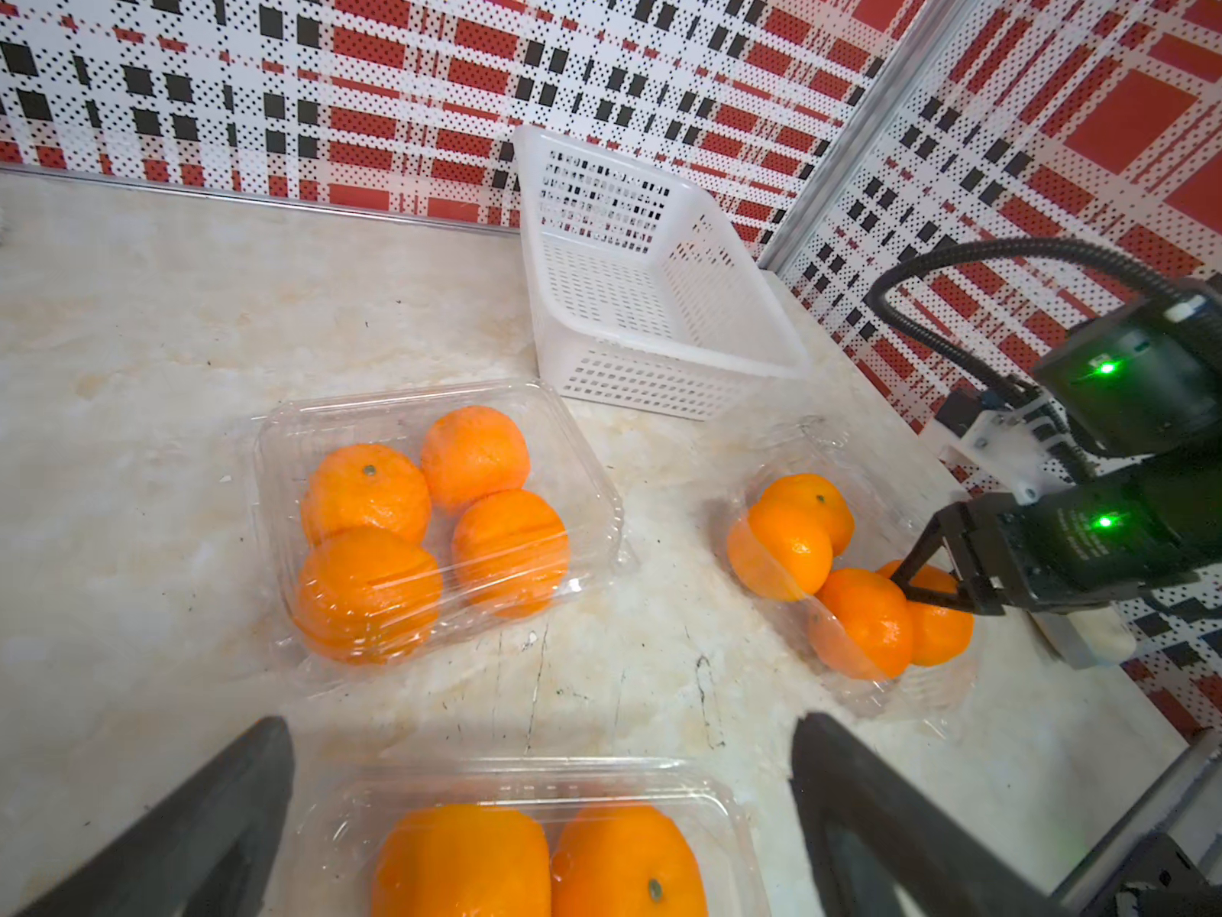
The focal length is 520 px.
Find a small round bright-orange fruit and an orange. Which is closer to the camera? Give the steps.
Small round bright-orange fruit: pixel (474, 450), depth: about 33.0 cm
Orange: pixel (464, 857), depth: about 20.6 cm
Compare the depths: 20.6 < 33.0
Answer: orange
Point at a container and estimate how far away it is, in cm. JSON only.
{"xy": [551, 788], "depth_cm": 28.7}
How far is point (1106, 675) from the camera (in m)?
0.50
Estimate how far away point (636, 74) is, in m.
0.61
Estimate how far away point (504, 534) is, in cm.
31.0
